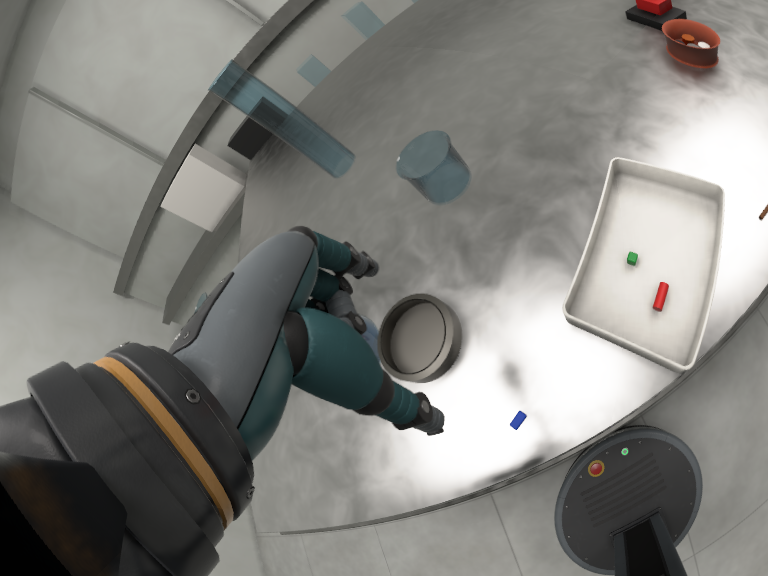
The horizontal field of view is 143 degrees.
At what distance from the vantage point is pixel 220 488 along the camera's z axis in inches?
2.03

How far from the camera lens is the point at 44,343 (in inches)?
43.79

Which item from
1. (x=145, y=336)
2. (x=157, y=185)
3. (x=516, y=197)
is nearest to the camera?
(x=516, y=197)

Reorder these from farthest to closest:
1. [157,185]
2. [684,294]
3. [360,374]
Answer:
1. [157,185]
2. [684,294]
3. [360,374]

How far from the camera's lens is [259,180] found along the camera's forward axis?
1004 mm

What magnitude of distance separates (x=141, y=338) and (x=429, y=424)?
101.19 inches

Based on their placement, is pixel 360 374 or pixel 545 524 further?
pixel 545 524

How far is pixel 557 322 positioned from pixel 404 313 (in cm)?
18.2

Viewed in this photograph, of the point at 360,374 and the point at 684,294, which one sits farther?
the point at 684,294

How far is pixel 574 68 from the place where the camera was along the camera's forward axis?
1.060 ft

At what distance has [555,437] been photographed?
0.22 metres

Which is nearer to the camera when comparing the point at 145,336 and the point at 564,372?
the point at 564,372

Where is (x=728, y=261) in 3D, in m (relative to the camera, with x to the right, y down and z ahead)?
(0.316, -0.024, 0.152)

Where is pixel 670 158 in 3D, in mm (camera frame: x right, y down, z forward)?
(314, -142, 210)

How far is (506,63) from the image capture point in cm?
42.0

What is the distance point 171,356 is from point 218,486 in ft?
0.11

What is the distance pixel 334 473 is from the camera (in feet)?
1.17

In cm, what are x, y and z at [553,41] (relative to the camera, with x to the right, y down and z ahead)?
(30.4, -44.2, 36.4)

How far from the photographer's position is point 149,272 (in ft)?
5.97

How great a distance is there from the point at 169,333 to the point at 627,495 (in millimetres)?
2895

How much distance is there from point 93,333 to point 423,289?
245.0 cm

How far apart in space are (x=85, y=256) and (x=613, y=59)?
3.15 m

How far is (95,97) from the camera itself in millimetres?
1037
